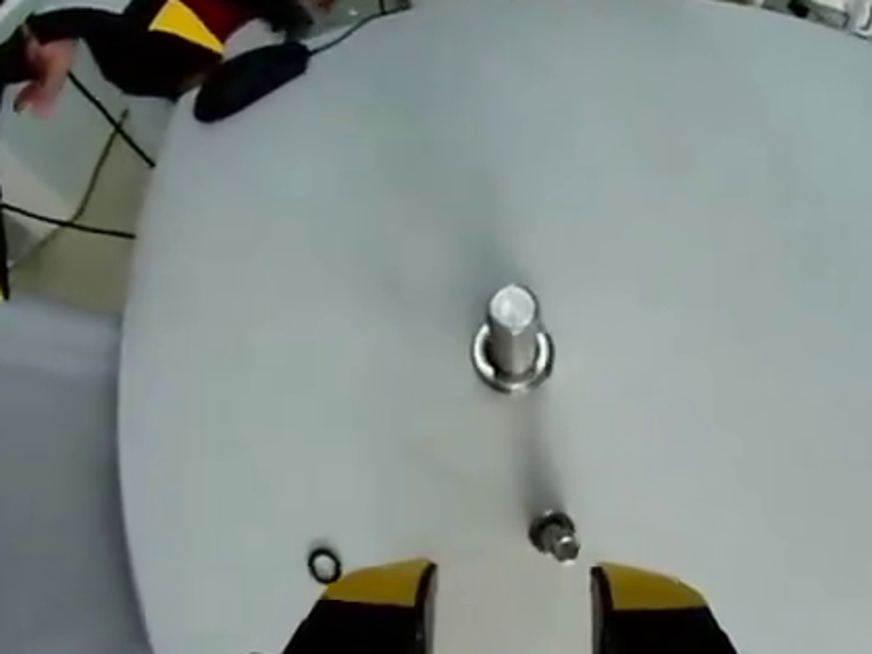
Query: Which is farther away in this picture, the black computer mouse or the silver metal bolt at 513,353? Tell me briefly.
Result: The black computer mouse is further.
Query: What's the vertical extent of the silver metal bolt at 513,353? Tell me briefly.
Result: It stands 0.068 metres high.
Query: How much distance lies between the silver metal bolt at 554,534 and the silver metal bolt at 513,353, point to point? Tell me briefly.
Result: roughly 0.069 metres
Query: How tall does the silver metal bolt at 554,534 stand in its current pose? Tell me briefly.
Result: It's 0.061 metres tall.
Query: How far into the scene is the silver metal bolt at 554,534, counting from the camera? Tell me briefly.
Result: That's 0.154 metres.
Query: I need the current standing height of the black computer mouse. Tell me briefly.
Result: I'd say 0.030 metres.
